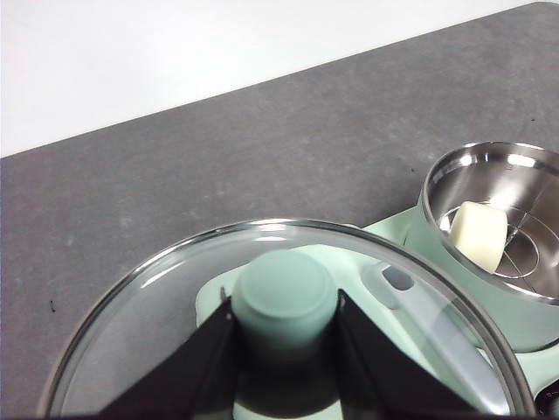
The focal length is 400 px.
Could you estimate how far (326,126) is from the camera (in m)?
0.59

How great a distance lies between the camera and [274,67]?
0.67 meters

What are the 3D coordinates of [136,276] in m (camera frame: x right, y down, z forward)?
(-0.061, 0.027, 0.162)

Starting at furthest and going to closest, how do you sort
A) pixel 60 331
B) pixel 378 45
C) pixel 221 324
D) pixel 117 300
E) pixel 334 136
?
pixel 378 45, pixel 334 136, pixel 60 331, pixel 117 300, pixel 221 324

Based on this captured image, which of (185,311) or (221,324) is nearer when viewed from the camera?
(221,324)

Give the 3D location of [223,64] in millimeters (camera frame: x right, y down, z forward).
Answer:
(-97, -225, 614)

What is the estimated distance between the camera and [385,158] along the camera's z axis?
0.55 meters

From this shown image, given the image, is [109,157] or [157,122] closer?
[109,157]

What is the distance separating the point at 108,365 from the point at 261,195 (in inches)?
14.57

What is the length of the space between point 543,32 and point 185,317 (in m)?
0.89

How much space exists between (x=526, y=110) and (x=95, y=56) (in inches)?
24.61

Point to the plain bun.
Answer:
[479, 234]

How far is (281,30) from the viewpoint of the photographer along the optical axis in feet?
2.04

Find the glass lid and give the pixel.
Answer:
(158, 332)

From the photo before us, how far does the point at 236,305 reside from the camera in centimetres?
10.4

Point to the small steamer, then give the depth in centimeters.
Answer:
(437, 187), 33.6 centimeters

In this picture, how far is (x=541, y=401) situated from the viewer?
293mm

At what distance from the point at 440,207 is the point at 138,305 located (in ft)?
0.89

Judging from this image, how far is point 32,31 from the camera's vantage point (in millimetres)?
465

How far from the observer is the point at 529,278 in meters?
0.36
